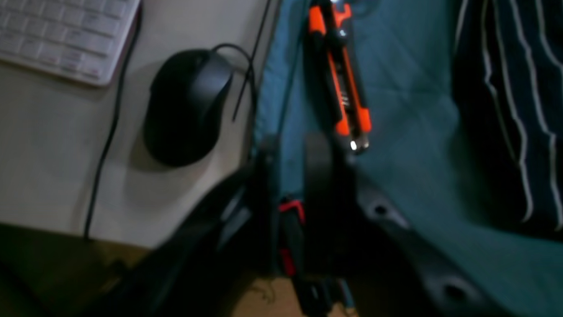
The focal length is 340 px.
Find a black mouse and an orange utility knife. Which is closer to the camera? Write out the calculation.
Black mouse: pixel (189, 88), depth ≈ 27.3 cm
Orange utility knife: pixel (330, 33), depth ≈ 30.0 cm
Comparison: 27.3 < 30.0
Closer to the camera: black mouse
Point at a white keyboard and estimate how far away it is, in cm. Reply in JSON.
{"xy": [38, 13], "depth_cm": 30.6}
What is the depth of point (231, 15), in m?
0.324
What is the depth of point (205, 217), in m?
0.082
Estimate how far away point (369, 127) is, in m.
0.292
